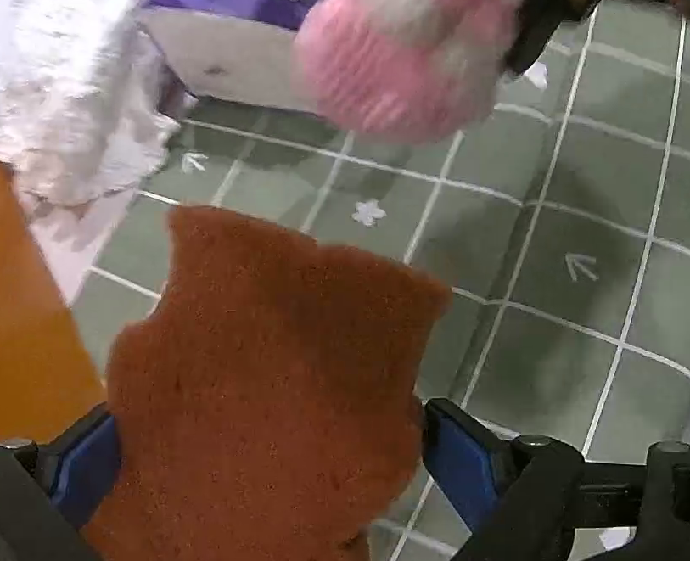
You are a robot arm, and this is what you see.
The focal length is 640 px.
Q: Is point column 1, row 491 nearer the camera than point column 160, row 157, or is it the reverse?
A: Point column 1, row 491.
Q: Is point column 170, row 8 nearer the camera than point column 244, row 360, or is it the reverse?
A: Point column 244, row 360.
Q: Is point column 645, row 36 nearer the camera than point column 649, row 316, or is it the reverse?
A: Point column 649, row 316.
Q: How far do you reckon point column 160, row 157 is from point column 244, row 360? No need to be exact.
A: 222 mm.
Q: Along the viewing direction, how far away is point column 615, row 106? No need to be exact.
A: 265 mm.
